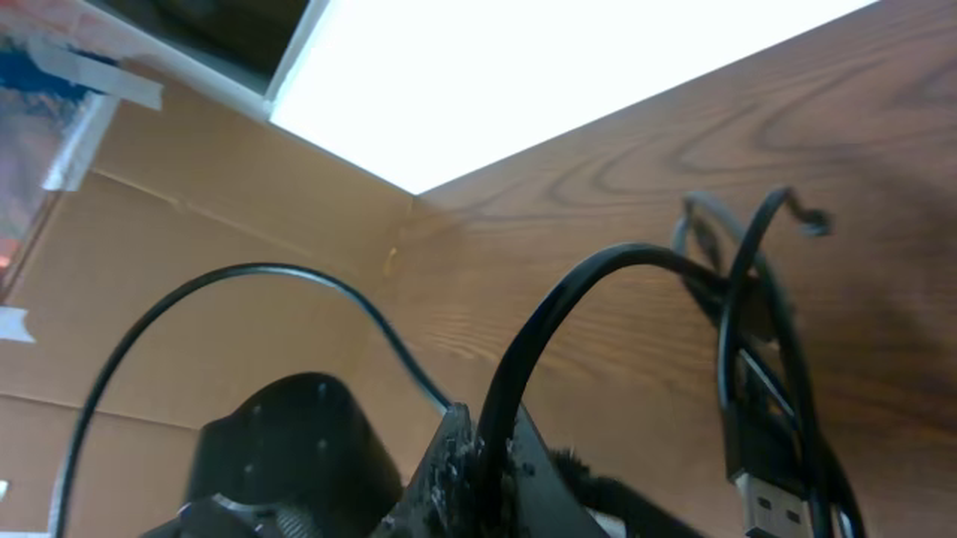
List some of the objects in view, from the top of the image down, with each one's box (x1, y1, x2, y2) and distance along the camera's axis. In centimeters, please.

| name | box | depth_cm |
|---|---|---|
| white paper sheet | [271, 0, 872, 193] | 77.0 |
| cardboard box | [0, 73, 411, 538] | 92.7 |

